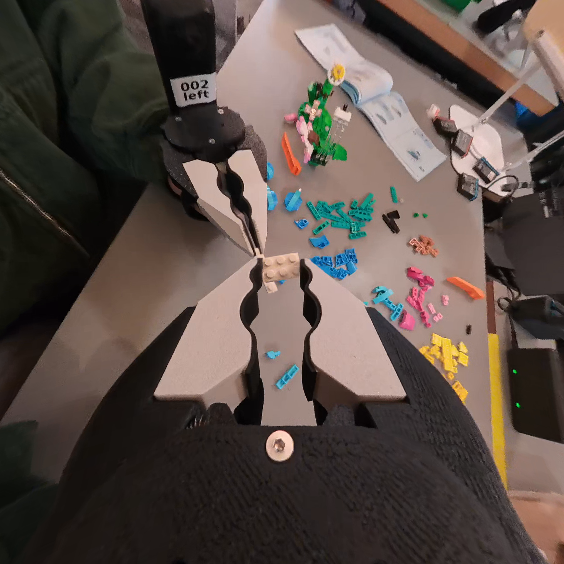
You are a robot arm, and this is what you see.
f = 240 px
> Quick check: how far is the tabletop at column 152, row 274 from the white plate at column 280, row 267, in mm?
190 mm
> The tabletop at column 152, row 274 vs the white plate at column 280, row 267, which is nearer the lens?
the white plate
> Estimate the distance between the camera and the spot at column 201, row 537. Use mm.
39 mm
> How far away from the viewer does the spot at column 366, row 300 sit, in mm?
353 mm
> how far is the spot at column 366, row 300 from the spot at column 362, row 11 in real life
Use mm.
746 mm
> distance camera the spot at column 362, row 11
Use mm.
590 mm
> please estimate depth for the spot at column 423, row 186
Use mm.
468 mm
